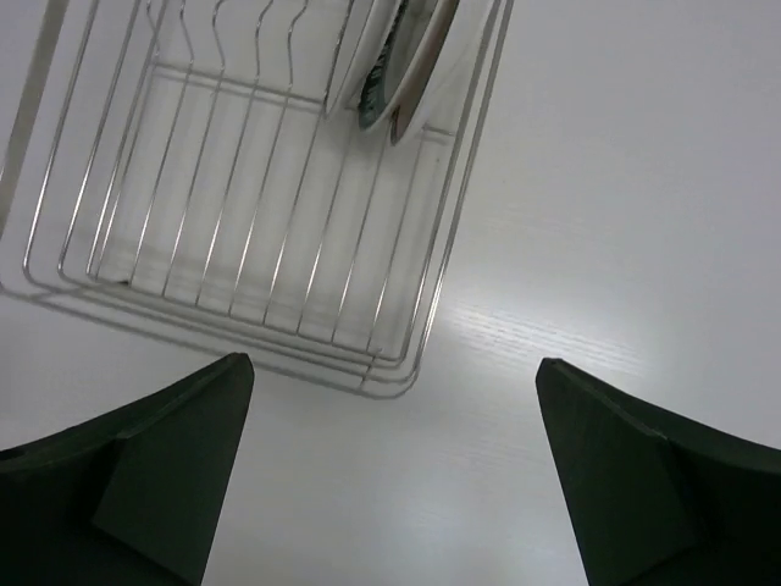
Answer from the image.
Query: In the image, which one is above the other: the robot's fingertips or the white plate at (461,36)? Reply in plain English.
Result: The white plate at (461,36) appears above the robot's fingertips in the image.
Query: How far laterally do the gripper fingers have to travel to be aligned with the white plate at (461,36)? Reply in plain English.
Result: Seen from the wrist camera, the white plate at (461,36) is offset from the fingertips by 4.2 centimetres to the right.
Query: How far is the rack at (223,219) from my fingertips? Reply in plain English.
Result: The rack at (223,219) sits 32.6 centimetres from the gripper's fingertips.
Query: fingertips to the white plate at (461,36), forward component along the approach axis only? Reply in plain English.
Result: In the gripper's forward direction, the gap from the tips to the white plate at (461,36) measures 22.5 centimetres.
